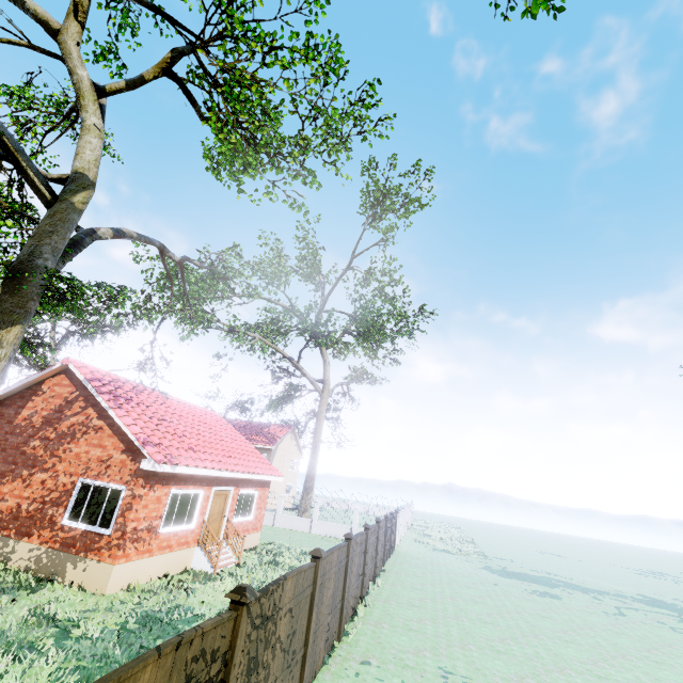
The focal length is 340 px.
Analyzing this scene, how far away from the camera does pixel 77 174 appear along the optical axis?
9.24 m

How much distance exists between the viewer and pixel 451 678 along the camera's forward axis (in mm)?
8195

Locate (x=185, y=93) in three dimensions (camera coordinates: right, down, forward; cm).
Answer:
(-538, -854, 1176)

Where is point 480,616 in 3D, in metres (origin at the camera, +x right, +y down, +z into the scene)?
(5.25, 10.35, 12.87)

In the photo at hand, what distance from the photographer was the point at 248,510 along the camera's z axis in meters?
17.7

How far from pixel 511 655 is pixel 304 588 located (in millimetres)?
7815

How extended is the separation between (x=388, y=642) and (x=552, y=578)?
733 inches

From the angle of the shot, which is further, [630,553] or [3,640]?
[630,553]

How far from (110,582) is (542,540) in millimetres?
59222

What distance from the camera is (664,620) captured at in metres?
15.9

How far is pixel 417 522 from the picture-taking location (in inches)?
1948

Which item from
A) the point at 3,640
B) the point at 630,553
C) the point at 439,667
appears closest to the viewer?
the point at 3,640

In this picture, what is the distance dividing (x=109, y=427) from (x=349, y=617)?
33.7 ft

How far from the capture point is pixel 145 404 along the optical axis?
14.6 meters

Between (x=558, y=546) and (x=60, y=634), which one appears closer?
(x=60, y=634)

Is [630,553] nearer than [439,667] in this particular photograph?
No

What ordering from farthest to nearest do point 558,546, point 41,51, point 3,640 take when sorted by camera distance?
point 558,546 → point 41,51 → point 3,640

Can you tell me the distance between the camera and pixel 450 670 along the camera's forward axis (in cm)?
854

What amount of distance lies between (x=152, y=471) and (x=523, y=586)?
66.0 feet

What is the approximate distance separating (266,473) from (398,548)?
13.6m

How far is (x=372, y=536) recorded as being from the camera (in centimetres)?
1467

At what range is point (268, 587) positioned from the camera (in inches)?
202

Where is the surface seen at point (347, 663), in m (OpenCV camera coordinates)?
(0.14, 7.71, 8.19)
